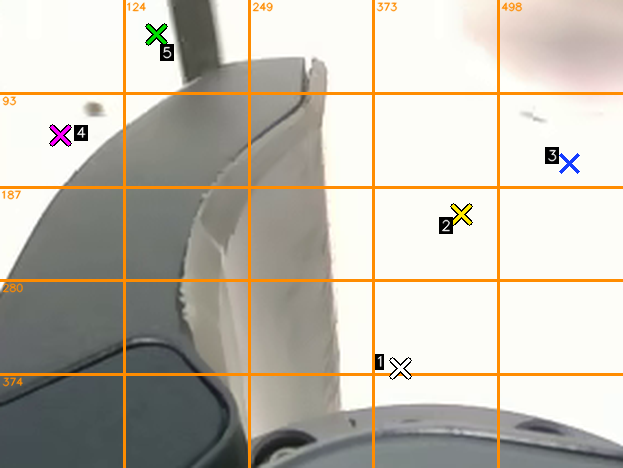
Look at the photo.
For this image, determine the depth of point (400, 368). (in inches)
Approx. 16.1 in
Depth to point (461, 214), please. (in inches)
Approx. 13.9 in
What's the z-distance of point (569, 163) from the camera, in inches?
Approx. 13.1 in
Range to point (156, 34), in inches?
Approx. 12.8 in
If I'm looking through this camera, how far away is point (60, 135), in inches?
Approx. 14.1 in
